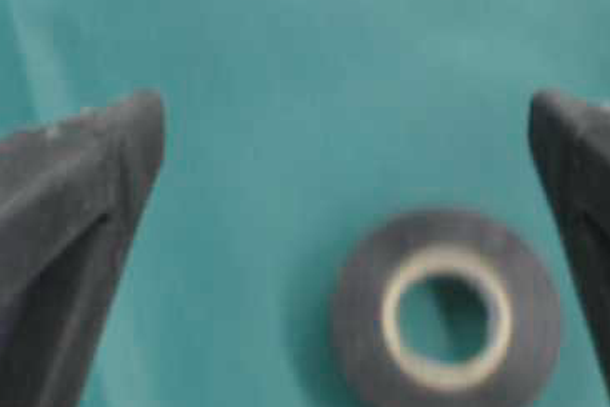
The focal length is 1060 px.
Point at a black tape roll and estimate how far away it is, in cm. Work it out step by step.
Location: (415, 389)
Edge pixels: (332, 319), (559, 319)
Size in the image = 559 - 332 = 227 px
True size ≈ 6.5 cm
Depth = focal length · true size / size in the image = 1060 · 6.5 / 227 = 30.4 cm
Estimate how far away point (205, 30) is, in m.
0.348
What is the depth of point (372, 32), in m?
0.350
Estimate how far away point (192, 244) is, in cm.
32.6
